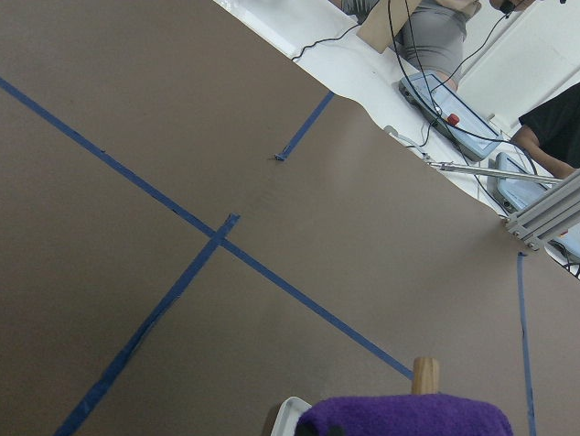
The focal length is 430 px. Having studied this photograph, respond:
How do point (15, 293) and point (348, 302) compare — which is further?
point (348, 302)

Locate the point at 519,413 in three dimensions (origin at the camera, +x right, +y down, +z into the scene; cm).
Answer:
(25.5, 21.8, 47.0)

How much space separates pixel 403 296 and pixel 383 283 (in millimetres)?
29

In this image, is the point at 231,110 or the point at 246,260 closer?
the point at 246,260

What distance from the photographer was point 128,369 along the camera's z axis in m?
0.302

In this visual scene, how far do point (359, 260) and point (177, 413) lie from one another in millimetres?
264

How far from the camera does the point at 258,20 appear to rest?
0.961 m

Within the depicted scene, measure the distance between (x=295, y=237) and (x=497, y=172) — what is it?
2.436 ft

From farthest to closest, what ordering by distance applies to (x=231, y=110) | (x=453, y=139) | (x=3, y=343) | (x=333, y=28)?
(x=333, y=28) > (x=453, y=139) > (x=231, y=110) > (x=3, y=343)

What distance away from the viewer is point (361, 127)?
681 millimetres

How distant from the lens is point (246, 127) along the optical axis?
0.535m

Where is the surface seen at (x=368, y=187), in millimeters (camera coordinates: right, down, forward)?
(108, -42, 590)

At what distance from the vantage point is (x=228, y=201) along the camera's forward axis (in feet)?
1.458

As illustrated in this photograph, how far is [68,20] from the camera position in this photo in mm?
490

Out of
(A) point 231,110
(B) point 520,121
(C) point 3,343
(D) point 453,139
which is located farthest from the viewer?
(B) point 520,121

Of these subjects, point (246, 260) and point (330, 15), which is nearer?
point (246, 260)

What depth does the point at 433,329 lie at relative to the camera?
483 mm

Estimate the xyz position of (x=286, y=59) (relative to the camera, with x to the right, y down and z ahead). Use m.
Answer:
(-0.005, -0.258, 0.693)

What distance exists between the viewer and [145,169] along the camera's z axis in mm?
416

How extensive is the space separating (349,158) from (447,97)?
712 millimetres

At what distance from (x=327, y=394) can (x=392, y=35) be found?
107.3 centimetres

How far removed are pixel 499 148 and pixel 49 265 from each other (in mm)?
1199

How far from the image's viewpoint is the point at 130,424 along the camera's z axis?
0.283 metres
